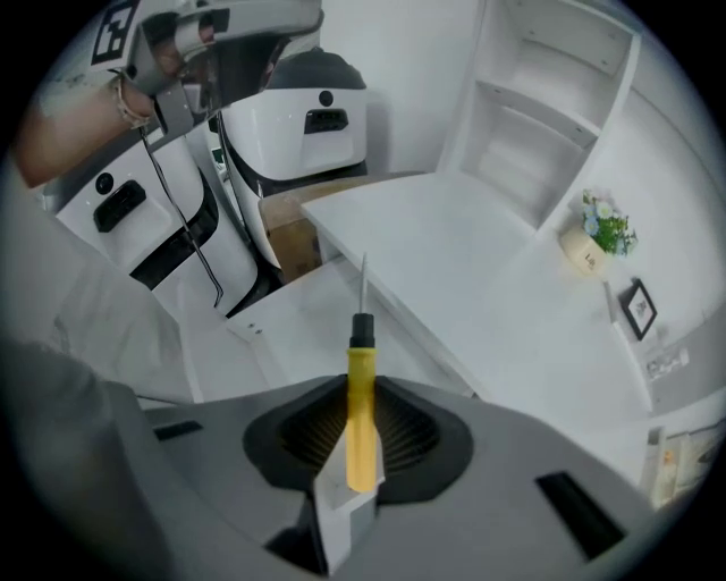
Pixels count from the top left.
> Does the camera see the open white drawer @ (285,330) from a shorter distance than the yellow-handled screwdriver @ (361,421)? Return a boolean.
False
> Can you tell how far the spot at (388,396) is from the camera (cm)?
Roughly 8.7 centimetres.
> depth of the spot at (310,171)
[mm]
Roughly 505 millimetres.
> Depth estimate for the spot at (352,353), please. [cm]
Roughly 10.6 centimetres.
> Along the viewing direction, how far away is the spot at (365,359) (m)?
Roughly 0.105 metres.
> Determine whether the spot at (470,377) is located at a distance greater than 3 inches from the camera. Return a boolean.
True
